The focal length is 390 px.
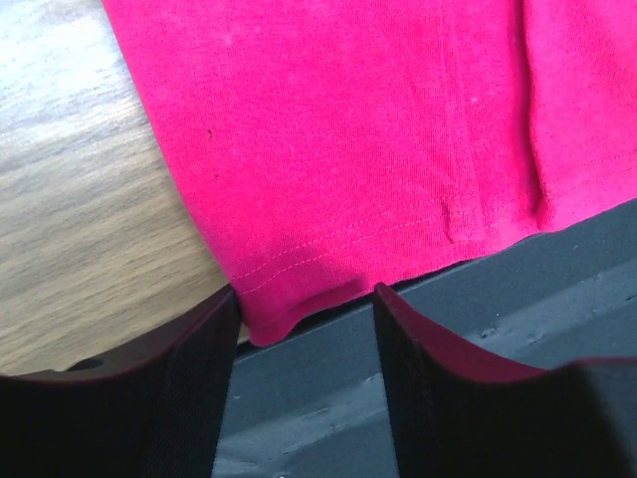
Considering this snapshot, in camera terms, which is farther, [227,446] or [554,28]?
[227,446]

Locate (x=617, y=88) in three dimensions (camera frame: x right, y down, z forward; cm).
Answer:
(11.7, -6.1, 15.2)

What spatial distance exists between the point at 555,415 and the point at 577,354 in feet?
0.72

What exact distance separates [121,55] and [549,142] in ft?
0.50

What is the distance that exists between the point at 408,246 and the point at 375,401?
0.09 metres

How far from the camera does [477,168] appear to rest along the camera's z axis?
150 millimetres

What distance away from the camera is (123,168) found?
4.88 inches

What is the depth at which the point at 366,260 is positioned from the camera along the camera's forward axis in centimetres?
15.4

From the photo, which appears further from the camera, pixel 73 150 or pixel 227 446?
pixel 227 446

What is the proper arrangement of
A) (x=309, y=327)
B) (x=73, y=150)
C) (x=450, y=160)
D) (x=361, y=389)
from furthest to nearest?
1. (x=361, y=389)
2. (x=309, y=327)
3. (x=450, y=160)
4. (x=73, y=150)

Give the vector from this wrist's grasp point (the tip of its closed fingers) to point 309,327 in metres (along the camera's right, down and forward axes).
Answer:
(0.001, 0.017, 0.018)

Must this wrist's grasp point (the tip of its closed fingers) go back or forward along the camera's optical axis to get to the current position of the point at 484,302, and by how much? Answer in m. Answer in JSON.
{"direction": "forward", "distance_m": 0.037}

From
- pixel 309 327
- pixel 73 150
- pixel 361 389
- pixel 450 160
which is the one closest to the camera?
pixel 73 150

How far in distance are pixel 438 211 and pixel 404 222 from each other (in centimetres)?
1.4

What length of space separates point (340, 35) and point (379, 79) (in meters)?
0.02

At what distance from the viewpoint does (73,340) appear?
0.14 m

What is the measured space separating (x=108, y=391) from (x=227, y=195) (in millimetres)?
82

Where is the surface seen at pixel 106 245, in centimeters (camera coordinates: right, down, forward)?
(-7.3, 0.1, 13.2)

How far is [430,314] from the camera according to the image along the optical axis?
0.18 metres

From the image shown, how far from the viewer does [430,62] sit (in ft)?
0.43

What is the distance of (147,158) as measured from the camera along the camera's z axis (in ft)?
0.41

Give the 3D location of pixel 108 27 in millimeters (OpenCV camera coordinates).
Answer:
(-60, -61, 109)

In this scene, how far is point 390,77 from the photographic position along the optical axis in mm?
131

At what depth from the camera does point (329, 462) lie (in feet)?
0.66

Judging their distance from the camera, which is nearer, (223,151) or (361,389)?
(223,151)

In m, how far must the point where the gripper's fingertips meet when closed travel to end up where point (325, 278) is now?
0.01

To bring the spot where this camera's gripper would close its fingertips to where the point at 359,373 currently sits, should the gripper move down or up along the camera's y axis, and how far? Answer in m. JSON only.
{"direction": "down", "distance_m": 0.043}
